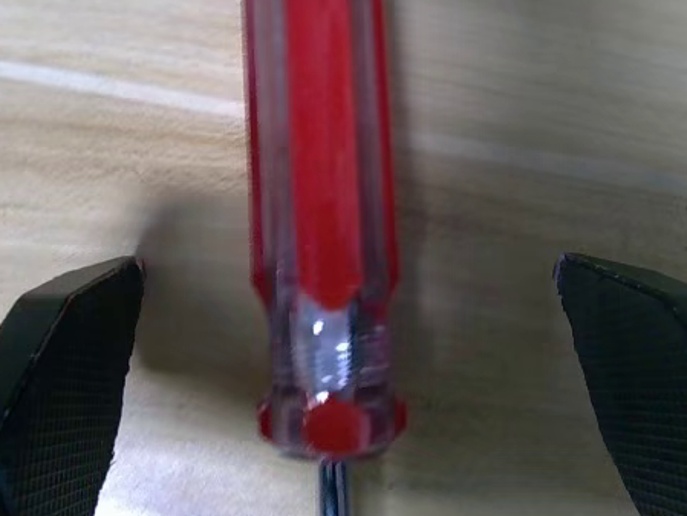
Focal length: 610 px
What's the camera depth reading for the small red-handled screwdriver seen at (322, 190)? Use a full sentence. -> The scene depth at the small red-handled screwdriver seen at (322, 190) is 9.2 centimeters.
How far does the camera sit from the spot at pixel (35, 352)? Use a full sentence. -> The camera's distance to the spot at pixel (35, 352) comes out to 6.4 centimeters.
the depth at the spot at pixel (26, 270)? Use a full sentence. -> The spot at pixel (26, 270) is at a depth of 10.3 centimeters.
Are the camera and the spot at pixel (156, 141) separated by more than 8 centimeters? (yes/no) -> Yes.
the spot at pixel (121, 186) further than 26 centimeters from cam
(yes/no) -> No.
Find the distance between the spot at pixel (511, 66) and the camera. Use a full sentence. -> Along the camera's viewing axis, the spot at pixel (511, 66) is 11.5 centimeters out.
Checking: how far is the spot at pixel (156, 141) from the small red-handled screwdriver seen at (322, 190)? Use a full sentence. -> distance from the spot at pixel (156, 141) to the small red-handled screwdriver seen at (322, 190) is roughly 3.5 centimeters
